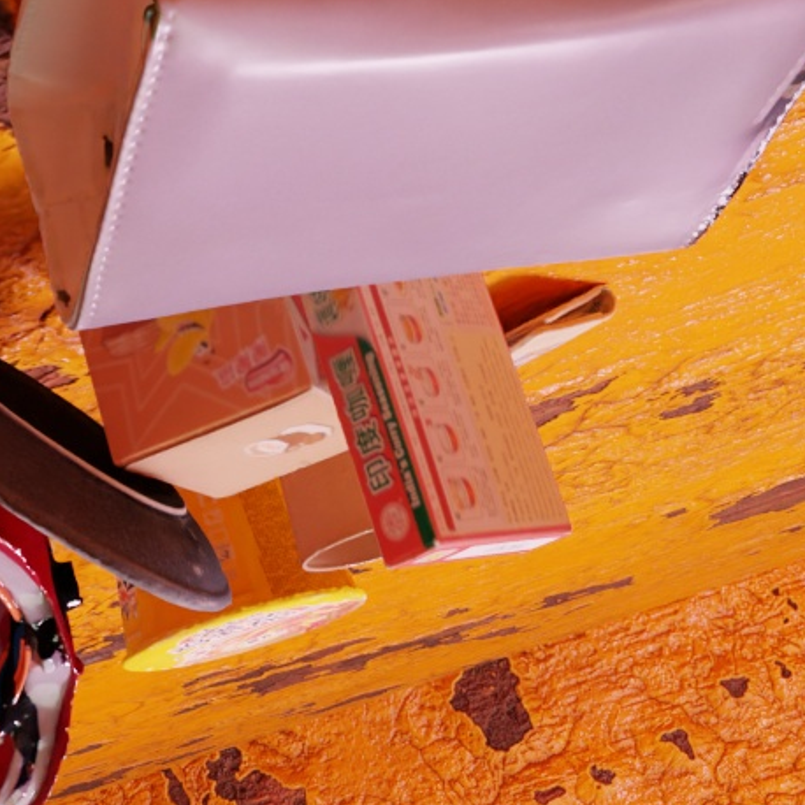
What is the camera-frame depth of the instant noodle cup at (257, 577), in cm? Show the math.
Edge pixels: (124, 659), (366, 597)
Real size parallel to the image plane ≈ 13.8 cm
Apparent size = √((366 − 124)² + (659 − 597)²) = 250 px
Focal length ≈ 1610 px
Depth = focal length × real size ÷ apparent size = 1610 × 13.8 ÷ 250 = 88.9 cm
